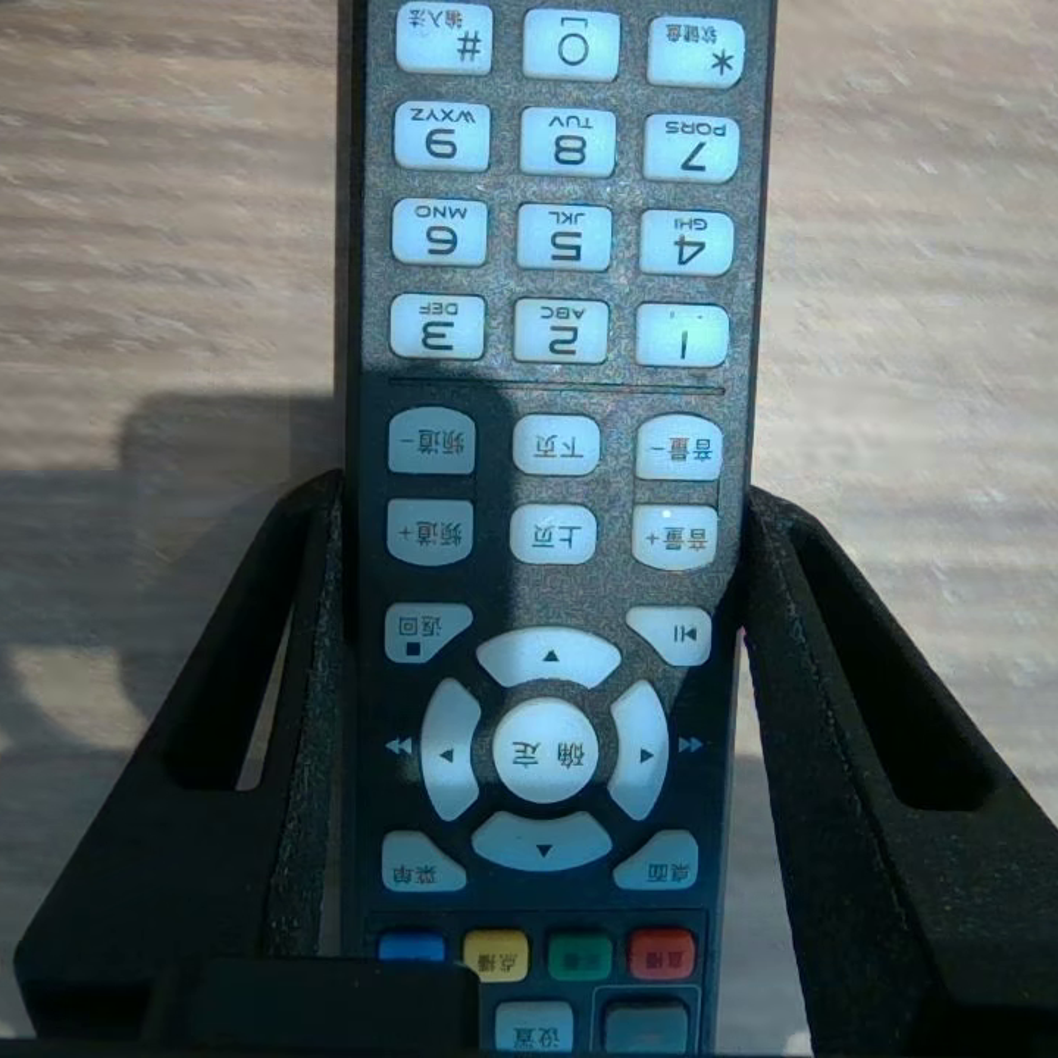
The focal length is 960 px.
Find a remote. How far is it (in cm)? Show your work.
Position in the image: (554, 441)
Endpoints: (348, 520), (738, 527)
Apparent size = sqrt((738 - 348)^2 + (527 - 520)^2) = 390 px
True size ≈ 5.3 cm
Depth = focal length * true size / apparent size = 960 * 5.3 / 390 = 13.0 cm
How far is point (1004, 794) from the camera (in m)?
0.089
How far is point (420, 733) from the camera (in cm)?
13.1
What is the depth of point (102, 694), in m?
0.131
